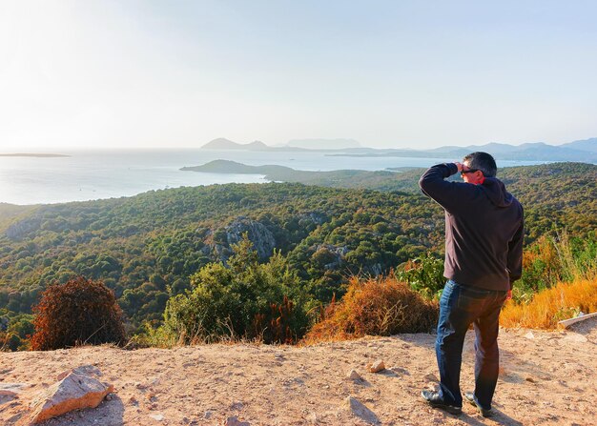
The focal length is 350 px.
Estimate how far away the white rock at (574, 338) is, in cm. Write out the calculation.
Edges: (563, 336), (587, 340)
True size: about 28.4 cm
Size in pixels = sqrt((587 - 563)^2 + (340 - 336)^2) = 24 px
Depth = focal length * true size / size in pixels = 350 * 28.4 / 24 = 414.2 cm
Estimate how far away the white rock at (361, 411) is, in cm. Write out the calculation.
Edges: (346, 399), (379, 424)
True size: about 31.1 cm
Size in pixels = sqrt((379 - 346)^2 + (424 - 399)^2) = 41 px
Depth = focal length * true size / size in pixels = 350 * 31.1 / 41 = 265.5 cm
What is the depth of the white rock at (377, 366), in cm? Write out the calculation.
Edges: (368, 370), (384, 363)
True size: about 17.0 cm
Size in pixels = sqrt((384 - 368)^2 + (370 - 363)^2) = 17 px
Depth = focal length * true size / size in pixels = 350 * 17.0 / 17 = 350.0 cm
